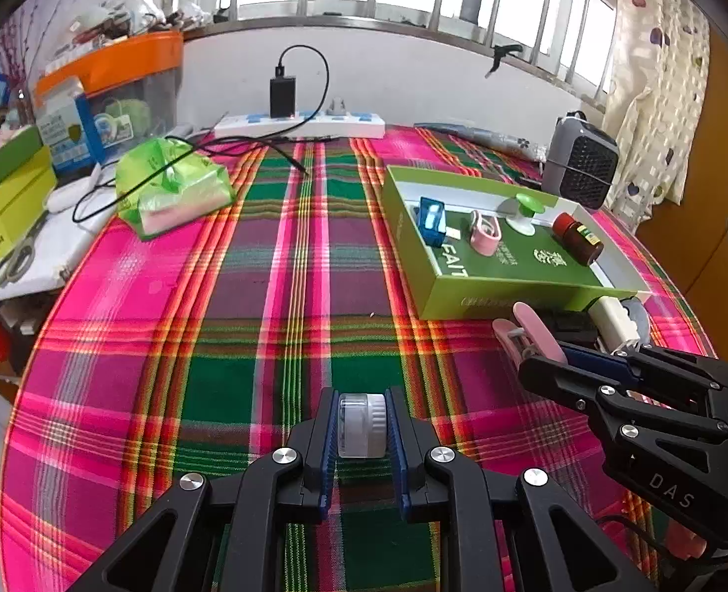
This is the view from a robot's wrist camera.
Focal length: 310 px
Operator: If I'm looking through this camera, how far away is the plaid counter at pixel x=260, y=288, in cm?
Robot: 18.3 centimeters
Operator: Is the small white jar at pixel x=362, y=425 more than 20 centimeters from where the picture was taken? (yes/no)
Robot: no
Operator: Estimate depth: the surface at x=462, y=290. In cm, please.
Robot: 16.1 centimeters
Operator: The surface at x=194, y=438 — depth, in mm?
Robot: 114 millimeters
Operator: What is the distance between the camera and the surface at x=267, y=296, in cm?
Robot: 17.9 centimeters
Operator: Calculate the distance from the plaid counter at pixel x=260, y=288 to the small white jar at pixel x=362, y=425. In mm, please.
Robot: 115 millimeters
